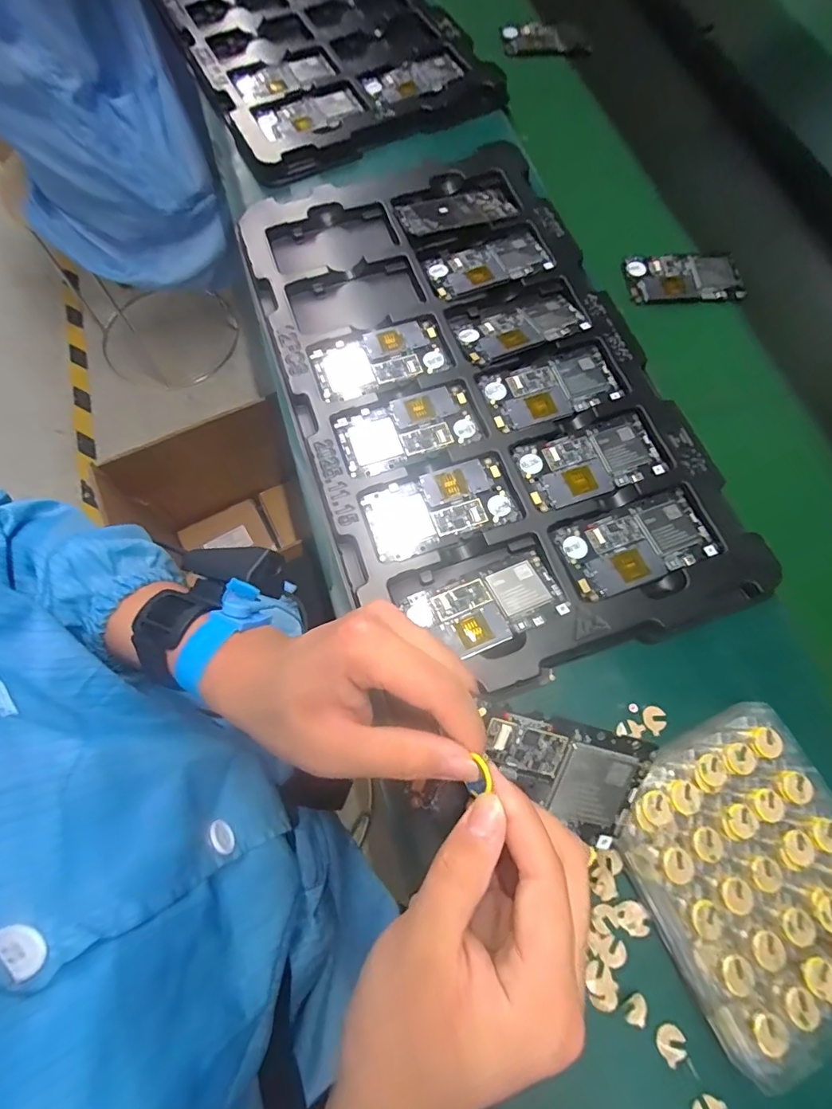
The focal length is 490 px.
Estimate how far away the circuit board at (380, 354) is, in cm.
47.7
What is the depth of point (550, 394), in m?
0.462
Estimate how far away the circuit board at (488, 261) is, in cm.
50.9
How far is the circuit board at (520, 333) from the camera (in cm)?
48.4
